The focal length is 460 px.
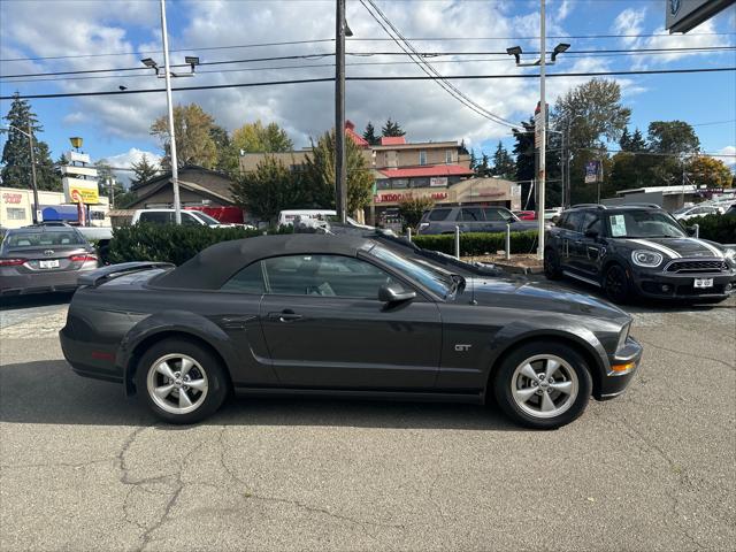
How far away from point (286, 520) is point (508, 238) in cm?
1166

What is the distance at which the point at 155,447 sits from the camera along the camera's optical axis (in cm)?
326

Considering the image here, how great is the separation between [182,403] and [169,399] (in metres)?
0.12

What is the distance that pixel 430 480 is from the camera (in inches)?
110

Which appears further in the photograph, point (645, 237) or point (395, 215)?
point (395, 215)

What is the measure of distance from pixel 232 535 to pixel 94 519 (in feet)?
2.64

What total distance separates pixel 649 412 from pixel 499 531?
2.06 meters

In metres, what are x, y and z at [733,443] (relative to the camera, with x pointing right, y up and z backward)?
(2.50, -1.15, -3.17)

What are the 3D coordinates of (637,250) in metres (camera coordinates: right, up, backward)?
(4.21, 0.40, -7.22)

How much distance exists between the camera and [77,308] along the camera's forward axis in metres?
3.73

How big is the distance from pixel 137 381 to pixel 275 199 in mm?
28326

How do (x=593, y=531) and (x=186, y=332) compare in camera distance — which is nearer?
(x=593, y=531)

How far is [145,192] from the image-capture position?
125 feet

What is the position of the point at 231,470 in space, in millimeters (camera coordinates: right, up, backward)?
(-866, -1238, -2938)

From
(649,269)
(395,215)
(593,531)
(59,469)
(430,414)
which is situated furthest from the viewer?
(395,215)

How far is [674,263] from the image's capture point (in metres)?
6.86

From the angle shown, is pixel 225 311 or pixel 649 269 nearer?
pixel 225 311

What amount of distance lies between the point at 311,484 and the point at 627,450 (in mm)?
2107

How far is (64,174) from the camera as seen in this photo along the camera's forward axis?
27.2 meters

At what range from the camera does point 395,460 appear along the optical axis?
3014 millimetres

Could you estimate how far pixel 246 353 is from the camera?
11.3 ft

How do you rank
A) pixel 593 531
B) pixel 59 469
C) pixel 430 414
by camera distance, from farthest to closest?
pixel 430 414
pixel 59 469
pixel 593 531

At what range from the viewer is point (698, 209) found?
28.7m
